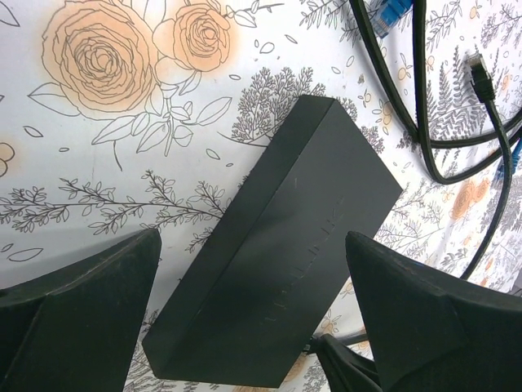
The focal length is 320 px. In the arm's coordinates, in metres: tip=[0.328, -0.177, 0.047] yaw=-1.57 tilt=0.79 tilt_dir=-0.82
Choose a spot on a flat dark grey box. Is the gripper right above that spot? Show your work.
Flat dark grey box: pixel (277, 253)
Where the gripper would land: (242, 231)
Error right in the picture ≈ 0.018 m
Error up in the picture ≈ -0.015 m
Picture right, in the arm's axes = (cos(yaw), sin(yaw)) = (cos(-1.57), sin(-1.57)) = (0.001, -1.000)
Picture up, in the arm's axes = (-sin(yaw), cos(yaw)) = (1.000, 0.001)
Move = error right × picture right + error up × picture up = 0.018 × (0.001, -1.000) + (-0.015) × (1.000, 0.001) = (-0.015, -0.018) m
Goal = tip + move = (0.328, -0.177) + (-0.015, -0.018) = (0.313, -0.195) m
Length of the move = √((-0.015)² + (-0.018)²) = 0.023 m
Lined up (within 0.02 m)? 0.023 ≥ 0.02, so no
